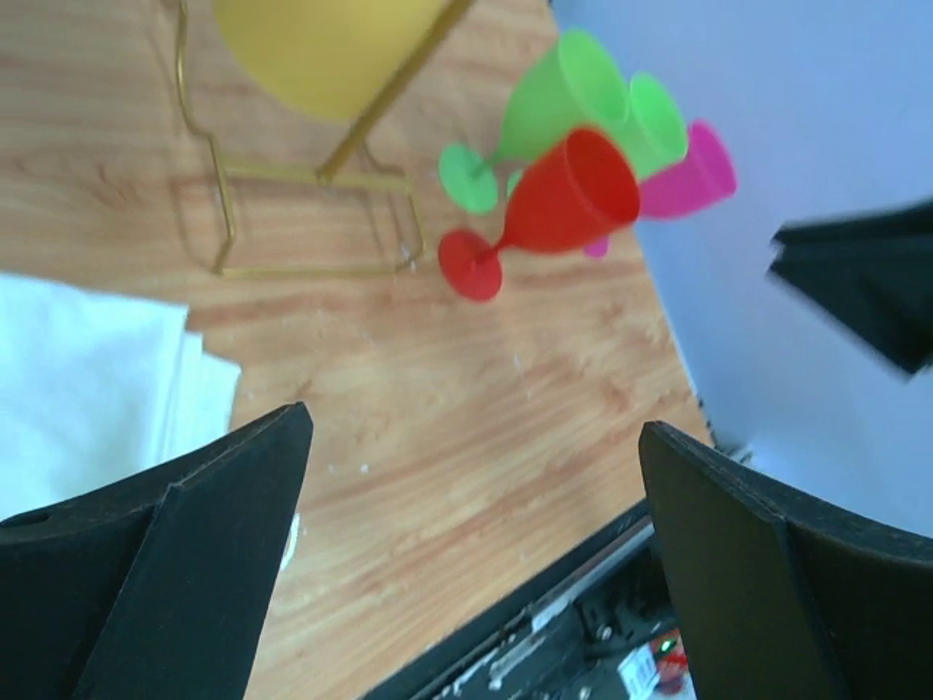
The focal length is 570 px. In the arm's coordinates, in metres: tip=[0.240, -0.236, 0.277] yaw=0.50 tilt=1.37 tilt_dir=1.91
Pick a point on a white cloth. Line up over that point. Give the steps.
White cloth: at (111, 393)
Going straight down, the gripper lands at: (201, 528)
Gap right in the picture ≈ -0.068 m
Gap up in the picture ≈ 0.061 m
Picture right, in the arm's axes = (cos(yaw), sin(yaw)) = (cos(0.50), sin(0.50)) = (0.878, 0.479)
Picture up, in the arm's axes = (-sin(yaw), cos(yaw)) = (-0.479, 0.878)
Move = gap right · picture right + gap up · picture up = -0.068 · (0.878, 0.479) + 0.061 · (-0.479, 0.878) = (-0.089, 0.021) m
Target = tip + move = (0.240, -0.236) + (-0.089, 0.021) = (0.151, -0.215) m
Length of the move = √((-0.089)² + 0.021²) = 0.091 m
Lined up to begin with (within 0.02 m)? 0.091 ≥ 0.02, so no
